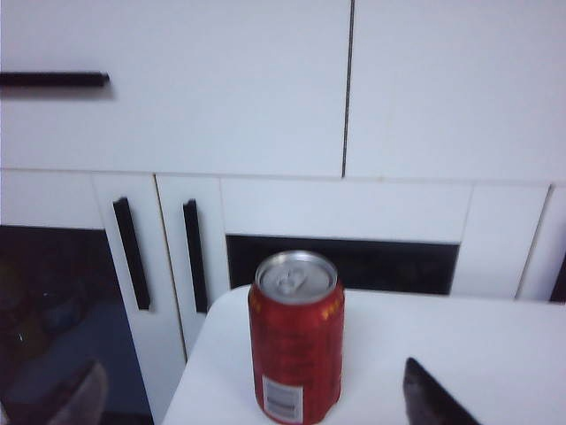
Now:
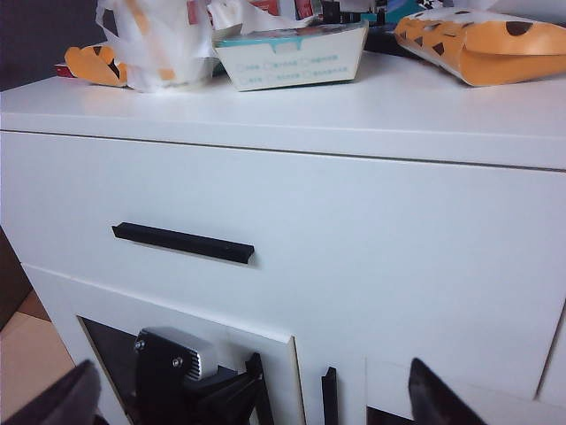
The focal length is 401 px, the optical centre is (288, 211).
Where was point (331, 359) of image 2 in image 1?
[189, 191]
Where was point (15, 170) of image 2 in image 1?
out of view
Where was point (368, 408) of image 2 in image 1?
[226, 236]
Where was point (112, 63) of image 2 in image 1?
out of view
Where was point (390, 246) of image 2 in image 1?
[226, 49]
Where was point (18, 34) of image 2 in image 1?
out of view
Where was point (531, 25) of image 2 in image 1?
out of view
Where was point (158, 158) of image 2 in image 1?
out of view
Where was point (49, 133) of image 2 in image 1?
out of view
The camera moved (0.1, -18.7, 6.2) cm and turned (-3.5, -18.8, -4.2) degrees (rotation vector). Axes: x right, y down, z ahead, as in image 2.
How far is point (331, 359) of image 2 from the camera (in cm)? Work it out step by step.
In image 1: (189, 191)
Lens distortion: small
With the camera's turn undone = (189, 191) rotated by (3.5, 18.8, 4.2) degrees = (325, 165)
Parallax in y = 165 − 359 = -194 px
Pixels from centre = 165 − 211 = -46 px
Depth = (focal length × move down − pixels from centre × move ahead) / parallax = (401 × (-18.7) − (-46) × 6.2) / (-194) = (-7498.7 − (-285.2)) / (-194) = -7213.5 / (-194) = 37.2 cm
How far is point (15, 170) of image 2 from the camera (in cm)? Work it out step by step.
In image 1: out of view, so can't triangulate
Estimated depth ≈ 42.3 cm
